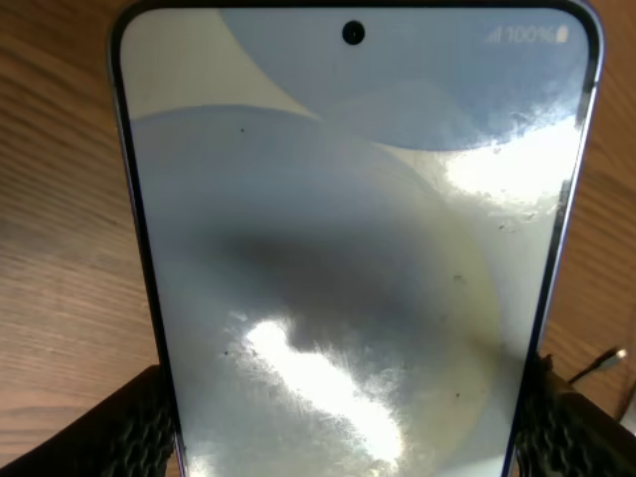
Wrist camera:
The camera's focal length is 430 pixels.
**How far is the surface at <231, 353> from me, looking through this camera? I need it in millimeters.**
Maybe 87 mm.

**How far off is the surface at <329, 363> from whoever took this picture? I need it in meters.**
0.087 m.

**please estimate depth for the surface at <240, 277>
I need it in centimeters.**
Approximately 8.0 cm.

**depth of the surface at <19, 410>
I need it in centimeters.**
The camera is 23.5 cm from the surface at <19, 410>.

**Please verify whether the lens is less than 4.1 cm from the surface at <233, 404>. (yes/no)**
No.

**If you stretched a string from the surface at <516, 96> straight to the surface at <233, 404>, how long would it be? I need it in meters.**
About 0.080 m.

